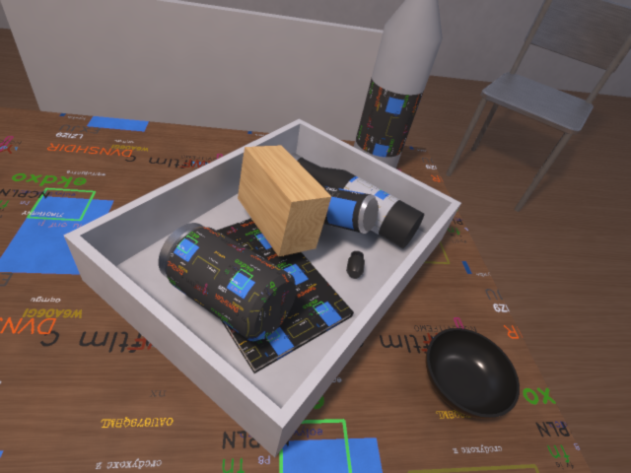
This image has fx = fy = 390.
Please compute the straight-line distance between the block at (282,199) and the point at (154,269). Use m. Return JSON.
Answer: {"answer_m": 0.186}
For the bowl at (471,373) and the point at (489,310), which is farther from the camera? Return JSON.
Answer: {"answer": "point at (489,310)"}
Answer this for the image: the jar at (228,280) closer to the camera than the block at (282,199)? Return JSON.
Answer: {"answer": true}
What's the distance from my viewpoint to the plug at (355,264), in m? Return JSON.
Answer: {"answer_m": 0.509}
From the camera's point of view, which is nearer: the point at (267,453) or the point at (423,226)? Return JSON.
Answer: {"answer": "point at (267,453)"}
